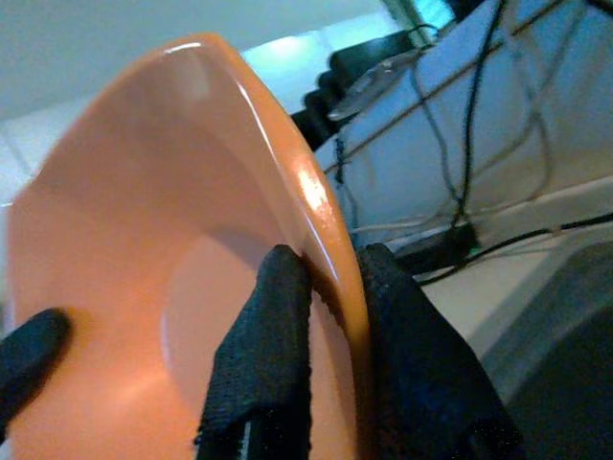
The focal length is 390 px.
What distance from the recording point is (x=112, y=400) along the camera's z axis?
186mm

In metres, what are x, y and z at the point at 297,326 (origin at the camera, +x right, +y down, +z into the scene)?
(-0.002, 0.018, 0.067)

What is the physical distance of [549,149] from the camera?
1.169 feet

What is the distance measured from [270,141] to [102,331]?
161 mm

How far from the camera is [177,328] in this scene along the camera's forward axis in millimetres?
191

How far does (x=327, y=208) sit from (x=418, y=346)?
32mm

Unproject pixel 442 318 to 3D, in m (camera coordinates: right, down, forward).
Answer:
(0.025, 0.017, 0.069)

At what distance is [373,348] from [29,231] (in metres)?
0.192

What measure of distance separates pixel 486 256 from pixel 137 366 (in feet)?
1.236

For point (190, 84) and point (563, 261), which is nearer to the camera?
point (190, 84)

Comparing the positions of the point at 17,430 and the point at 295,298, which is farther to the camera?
the point at 17,430

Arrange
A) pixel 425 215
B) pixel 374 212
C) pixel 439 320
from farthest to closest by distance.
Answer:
pixel 374 212 → pixel 425 215 → pixel 439 320

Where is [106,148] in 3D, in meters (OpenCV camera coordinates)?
(-0.085, -0.033, 0.163)

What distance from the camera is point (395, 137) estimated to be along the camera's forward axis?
1.629ft

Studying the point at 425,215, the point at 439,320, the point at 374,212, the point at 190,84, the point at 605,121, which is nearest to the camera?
the point at 439,320

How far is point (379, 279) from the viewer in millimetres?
76

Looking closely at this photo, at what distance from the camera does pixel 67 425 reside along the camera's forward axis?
0.586ft

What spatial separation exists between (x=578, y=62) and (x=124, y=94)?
339mm

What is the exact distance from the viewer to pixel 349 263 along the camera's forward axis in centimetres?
7.8

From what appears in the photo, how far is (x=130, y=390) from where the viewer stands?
18.8cm

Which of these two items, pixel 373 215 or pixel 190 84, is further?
pixel 373 215

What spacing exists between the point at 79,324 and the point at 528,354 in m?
0.269

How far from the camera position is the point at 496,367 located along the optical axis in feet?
0.825
